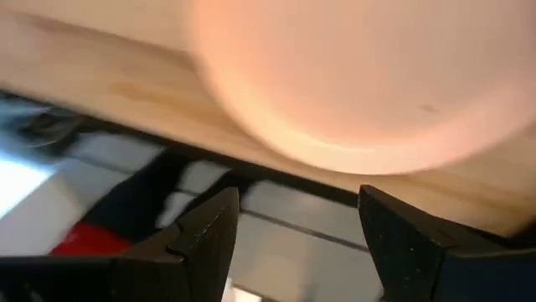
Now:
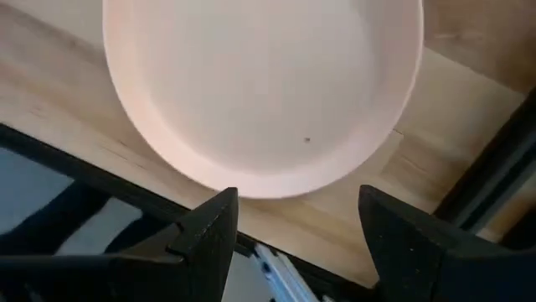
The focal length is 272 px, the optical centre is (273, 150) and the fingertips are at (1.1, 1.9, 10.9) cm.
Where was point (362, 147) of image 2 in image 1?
[495, 115]
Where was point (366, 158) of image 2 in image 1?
[513, 128]
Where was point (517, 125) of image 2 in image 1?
out of view
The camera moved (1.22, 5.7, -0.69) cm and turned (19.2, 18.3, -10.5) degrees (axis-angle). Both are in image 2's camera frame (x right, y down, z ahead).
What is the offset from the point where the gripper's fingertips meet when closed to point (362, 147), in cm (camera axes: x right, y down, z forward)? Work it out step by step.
In image 1: (495, 115)
Lens distortion: small
With the camera's turn undone = (495, 115) rotated by (-19.2, -18.3, 10.5) degrees = (376, 234)
Parallax in y = 234 - 147 = 87 px
Pixels from centre = 234 - 150 = 84 px
Depth = (focal length * move down - pixels from centre * move ahead) / parallax = (272 * 5.7 - 84 * (-0.69)) / 87 = (1550.4 - (-57.96)) / 87 = 1608.36 / 87 = 18.5 cm
Right of the camera = (x - centre x) * depth / focal length = (362 - 273) * 18.5 / 272 = 6.1 cm
Down from the camera = (y - centre y) * depth / focal length = (147 - 150) * 18.5 / 272 = -0.2 cm
From the fingertips = (right, down, depth) - fingertips = (6.1, -0.2, 18.5) - (1.1, 1.9, 10.9) = (5.0, -2.1, 7.6) cm
If I closed now, would that point be between the fingertips? no
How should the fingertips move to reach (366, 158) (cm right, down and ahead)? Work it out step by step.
In image 1: (513, 128)
Lens distortion: small
With the camera's turn undone = (513, 128) rotated by (-19.2, -18.3, 10.5) degrees = (389, 248)
Parallax in y = 248 - 158 = 90 px
Pixels from centre = 248 - 150 = 98 px
Depth = (focal length * move down - pixels from centre * move ahead) / parallax = (272 * 5.7 - 98 * (-0.69)) / 90 = (1550.4 - (-67.62)) / 90 = 1618.02 / 90 = 18.0 cm
Right of the camera = (x - centre x) * depth / focal length = (366 - 273) * 18.0 / 272 = 6.2 cm
Down from the camera = (y - centre y) * depth / focal length = (158 - 150) * 18.0 / 272 = 0.5 cm
From the fingertips = (right, down, depth) - fingertips = (6.2, 0.5, 18.0) - (1.1, 1.9, 10.9) = (5.1, -1.4, 7.1) cm
If I closed now, would that point be between the fingertips? no
